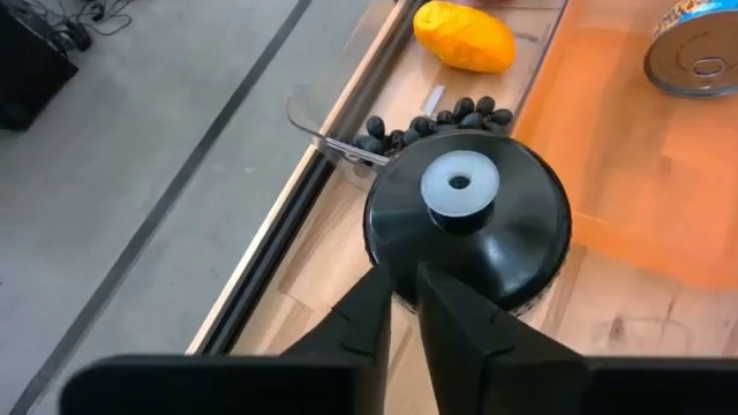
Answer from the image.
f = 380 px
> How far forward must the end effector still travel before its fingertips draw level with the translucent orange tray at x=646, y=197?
Approximately 19 cm.
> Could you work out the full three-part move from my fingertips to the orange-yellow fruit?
8 cm to the right, 9 cm up, 30 cm forward.
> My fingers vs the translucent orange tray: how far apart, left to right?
21 cm to the right.
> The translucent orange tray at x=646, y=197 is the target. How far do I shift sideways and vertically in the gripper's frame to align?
21 cm to the right, 4 cm down.
